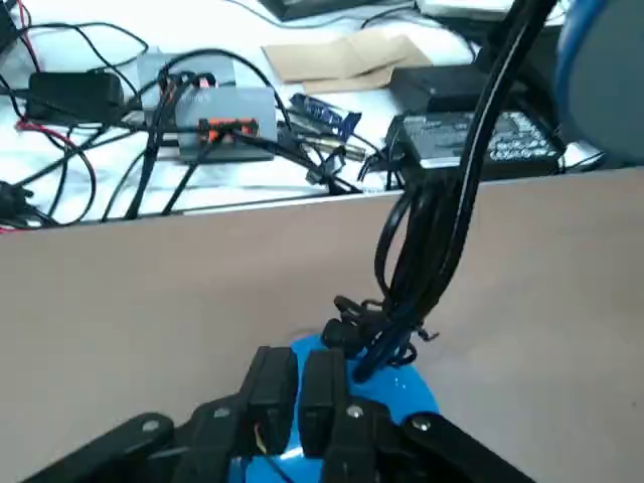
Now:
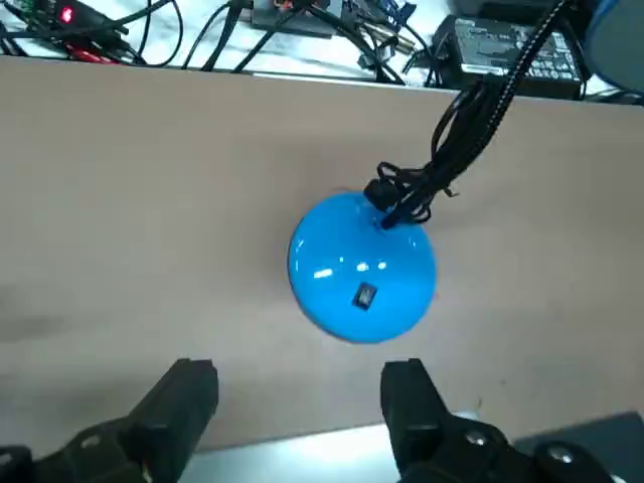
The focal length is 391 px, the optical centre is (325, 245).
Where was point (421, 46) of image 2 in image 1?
[372, 151]
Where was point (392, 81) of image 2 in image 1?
[348, 191]
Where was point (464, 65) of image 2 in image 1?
[424, 161]
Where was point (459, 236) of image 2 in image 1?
[464, 365]
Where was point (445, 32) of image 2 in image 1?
[395, 133]
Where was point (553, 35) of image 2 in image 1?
[511, 117]
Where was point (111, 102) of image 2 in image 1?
[3, 276]
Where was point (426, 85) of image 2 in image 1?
[387, 188]
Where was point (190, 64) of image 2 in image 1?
[110, 215]
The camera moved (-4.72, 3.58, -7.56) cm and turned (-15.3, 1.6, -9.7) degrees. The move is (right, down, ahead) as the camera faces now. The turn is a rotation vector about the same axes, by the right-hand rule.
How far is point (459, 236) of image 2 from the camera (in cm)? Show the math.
Same point in image 1: (464, 365)
Lens distortion: small
With the camera's turn undone = (464, 365) rotated by (15.3, -1.6, 9.7) degrees = (433, 276)
Parallax in y = 276 - 236 = 40 px
Pixels from centre = 276 - 245 = 31 px
Depth = (focal length · move down - pixels from centre · move ahead) / parallax = (391 · 3.58 - 31 · (-7.56)) / 40 = (1399.78 - (-234.36)) / 40 = 1634.14 / 40 = 40.9 cm
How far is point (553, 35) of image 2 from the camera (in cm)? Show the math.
Same point in image 1: (511, 117)
Lens distortion: small
With the camera's turn undone = (511, 117) rotated by (15.3, -1.6, 9.7) degrees = (550, 29)
Parallax in y = 29 - 35 = -6 px, too small to triangulate
Depth by eye ≈ 49.3 cm
